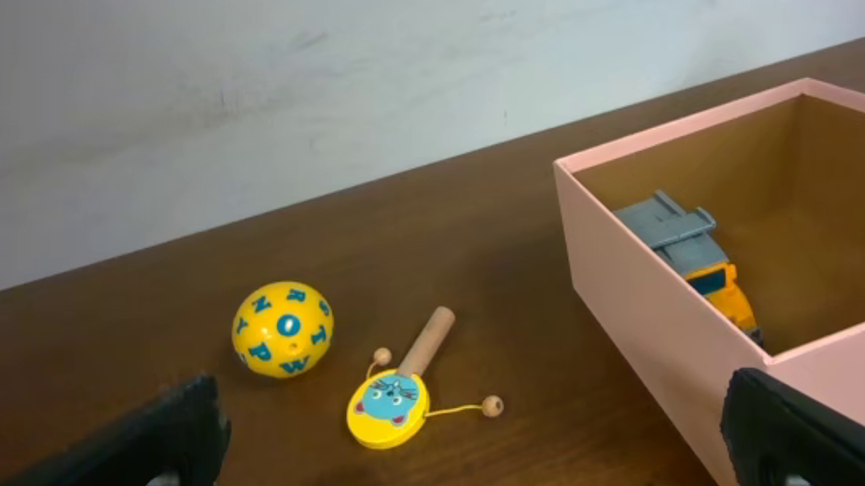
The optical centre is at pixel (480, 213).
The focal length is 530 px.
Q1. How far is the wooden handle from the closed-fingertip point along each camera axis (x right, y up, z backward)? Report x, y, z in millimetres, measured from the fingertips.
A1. (-32, -50, -251)

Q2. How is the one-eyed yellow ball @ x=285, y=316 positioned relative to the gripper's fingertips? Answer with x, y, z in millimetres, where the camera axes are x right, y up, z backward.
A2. (-121, -31, -236)

